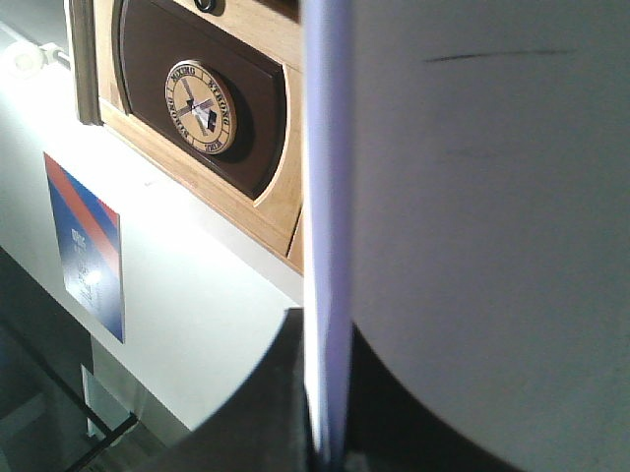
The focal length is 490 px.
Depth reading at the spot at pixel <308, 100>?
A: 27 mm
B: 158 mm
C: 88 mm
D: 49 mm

C

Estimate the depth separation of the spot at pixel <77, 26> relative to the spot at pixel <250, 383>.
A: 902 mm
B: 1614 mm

A

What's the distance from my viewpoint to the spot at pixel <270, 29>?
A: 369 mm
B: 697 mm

B

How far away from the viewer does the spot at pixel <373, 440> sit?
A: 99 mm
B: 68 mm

B

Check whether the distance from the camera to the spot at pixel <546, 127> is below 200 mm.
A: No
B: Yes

A

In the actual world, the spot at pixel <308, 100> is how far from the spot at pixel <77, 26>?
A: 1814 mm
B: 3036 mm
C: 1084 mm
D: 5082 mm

C

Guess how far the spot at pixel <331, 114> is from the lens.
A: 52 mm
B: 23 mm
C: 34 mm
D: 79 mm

D

